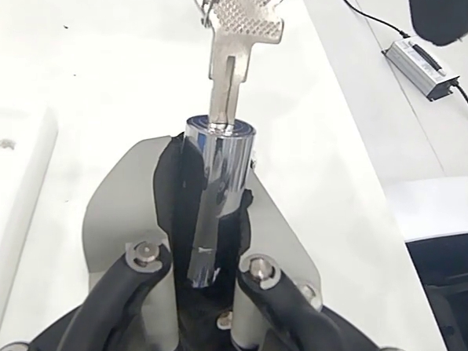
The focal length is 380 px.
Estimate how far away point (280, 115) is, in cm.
45.8
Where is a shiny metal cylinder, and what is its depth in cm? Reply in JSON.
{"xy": [224, 148], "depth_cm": 9.6}
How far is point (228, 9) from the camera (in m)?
0.10
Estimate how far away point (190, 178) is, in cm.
10.0
